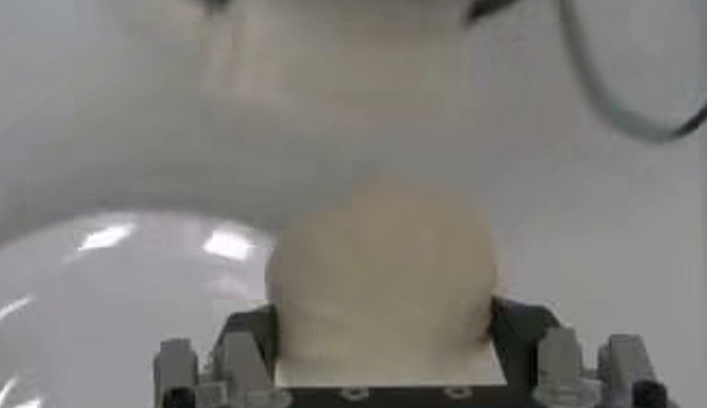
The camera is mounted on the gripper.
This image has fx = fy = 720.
Question: Relative to the camera, is the spot at pixel (x=389, y=42) nearer than the spot at pixel (x=692, y=29)?
Answer: yes

Question: Depth estimate for the spot at pixel (x=686, y=77), please. A rough figure will do.
Answer: From where the picture was taken, the spot at pixel (x=686, y=77) is about 521 mm away.

Question: Depth of the spot at pixel (x=259, y=287) from the viewer? A rough figure will do.
Answer: The depth of the spot at pixel (x=259, y=287) is 424 mm.

Question: 1000 mm — is the spot at pixel (x=263, y=139) closer than that to the camera?
Answer: yes

Question: What's the camera's distance to the spot at pixel (x=20, y=326)? A rough figure will do.
Answer: Looking through the camera, the spot at pixel (x=20, y=326) is about 392 mm away.

Question: does the camera sit more than 630 mm from the spot at pixel (x=402, y=64)
Answer: no

Question: dist the spot at pixel (x=20, y=326) to the spot at pixel (x=263, y=139)? A rough figure will do.
Answer: Straight-line distance, the spot at pixel (x=20, y=326) to the spot at pixel (x=263, y=139): 170 mm.

